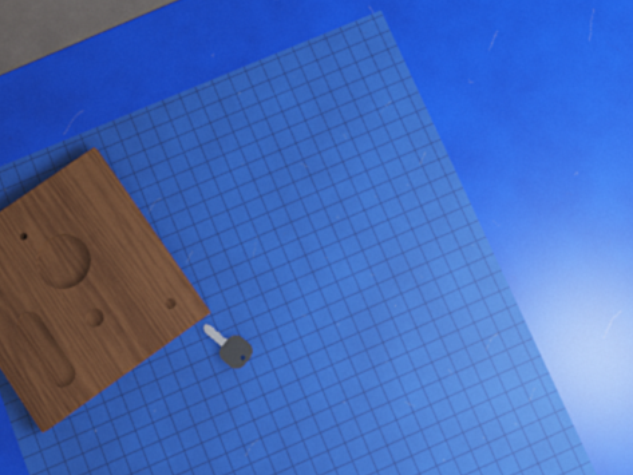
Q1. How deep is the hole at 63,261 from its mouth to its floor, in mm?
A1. 5

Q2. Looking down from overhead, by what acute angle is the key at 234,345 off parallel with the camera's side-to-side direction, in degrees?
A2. 39

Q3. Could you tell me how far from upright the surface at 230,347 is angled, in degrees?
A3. 89

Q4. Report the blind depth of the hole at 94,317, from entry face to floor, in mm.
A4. 4

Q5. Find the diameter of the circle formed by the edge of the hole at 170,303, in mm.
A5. 8

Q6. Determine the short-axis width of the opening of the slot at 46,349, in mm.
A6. 20

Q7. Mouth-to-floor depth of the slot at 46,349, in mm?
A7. 4

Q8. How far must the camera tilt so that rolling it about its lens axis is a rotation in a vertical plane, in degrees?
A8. 85

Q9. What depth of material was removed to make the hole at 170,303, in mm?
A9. 3

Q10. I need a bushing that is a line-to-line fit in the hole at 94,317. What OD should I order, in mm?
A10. 14

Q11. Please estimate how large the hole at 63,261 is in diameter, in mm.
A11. 44

